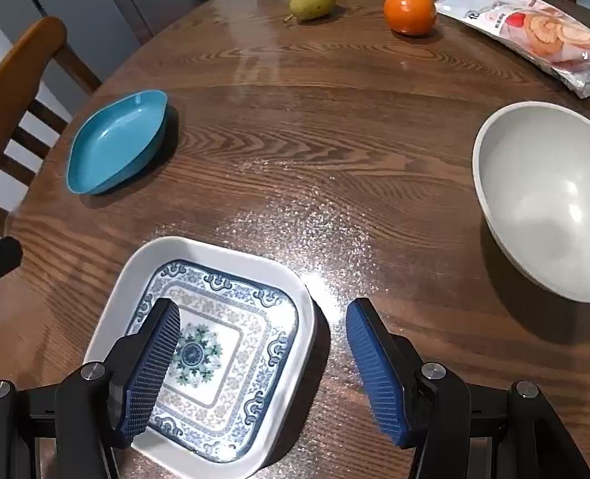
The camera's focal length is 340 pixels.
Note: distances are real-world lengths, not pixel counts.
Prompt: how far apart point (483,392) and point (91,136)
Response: Roughly 43.5 centimetres.

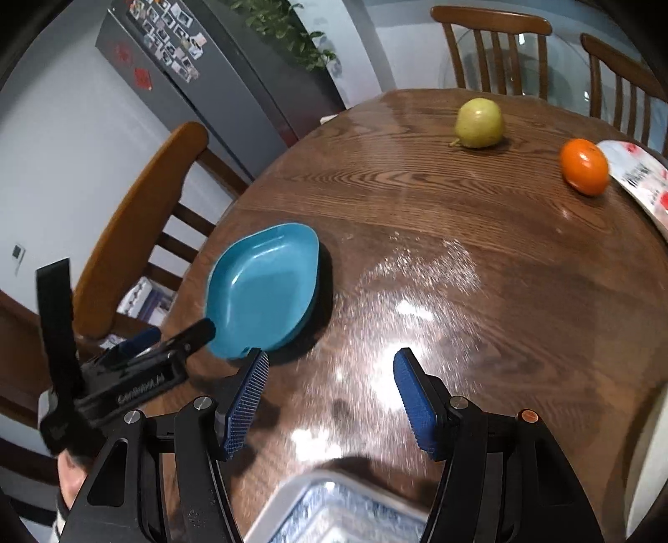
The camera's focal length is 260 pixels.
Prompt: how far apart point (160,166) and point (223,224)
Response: Roughly 19.3 centimetres.

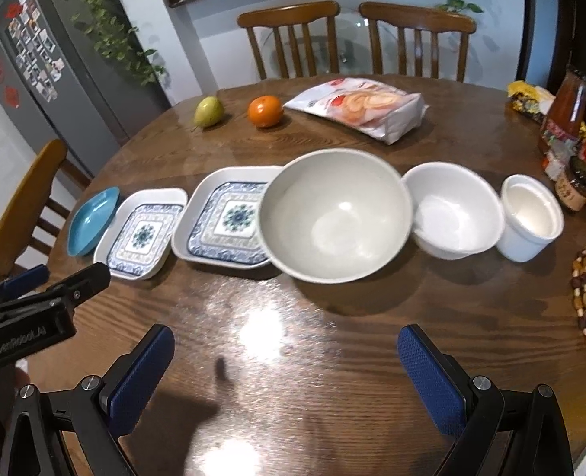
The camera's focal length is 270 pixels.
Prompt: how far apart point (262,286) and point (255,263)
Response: Roughly 2.7 centimetres.

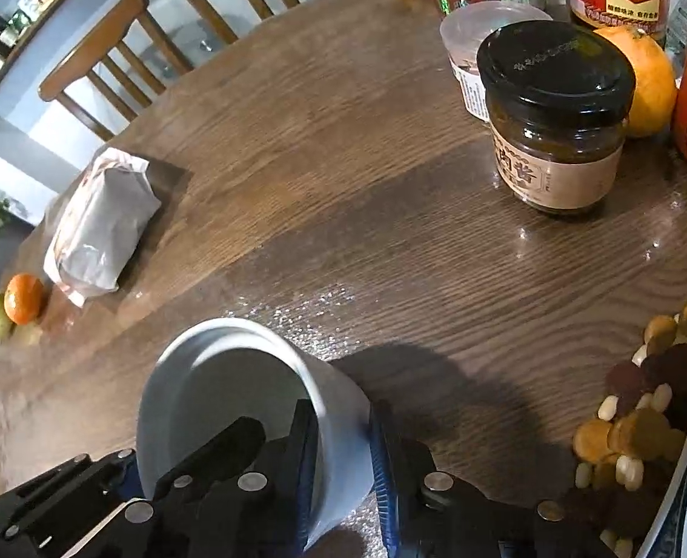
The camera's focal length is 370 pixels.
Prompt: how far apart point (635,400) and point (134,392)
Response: Roughly 27.8 centimetres.

